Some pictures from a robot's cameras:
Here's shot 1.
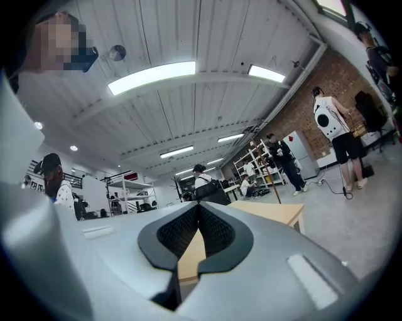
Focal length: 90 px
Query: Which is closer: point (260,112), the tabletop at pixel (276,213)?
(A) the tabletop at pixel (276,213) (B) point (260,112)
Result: A
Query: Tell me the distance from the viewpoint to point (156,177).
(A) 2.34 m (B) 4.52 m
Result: B
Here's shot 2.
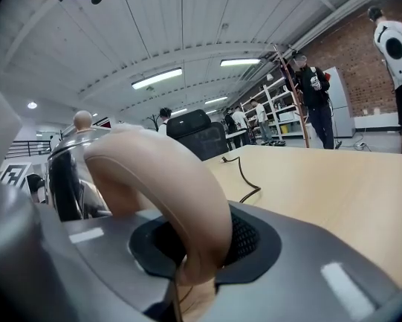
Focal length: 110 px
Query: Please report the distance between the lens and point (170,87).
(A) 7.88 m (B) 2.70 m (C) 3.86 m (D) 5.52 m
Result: B
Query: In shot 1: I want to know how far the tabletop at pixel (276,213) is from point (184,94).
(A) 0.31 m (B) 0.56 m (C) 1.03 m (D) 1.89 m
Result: D
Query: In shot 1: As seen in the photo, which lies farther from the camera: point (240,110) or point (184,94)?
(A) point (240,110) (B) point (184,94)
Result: A
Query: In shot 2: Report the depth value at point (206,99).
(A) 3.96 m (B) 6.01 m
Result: A
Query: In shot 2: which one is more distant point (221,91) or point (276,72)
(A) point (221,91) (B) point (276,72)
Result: A
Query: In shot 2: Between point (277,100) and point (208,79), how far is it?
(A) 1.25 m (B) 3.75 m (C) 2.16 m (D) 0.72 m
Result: C
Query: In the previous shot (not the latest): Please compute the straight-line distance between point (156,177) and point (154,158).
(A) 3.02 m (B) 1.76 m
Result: B
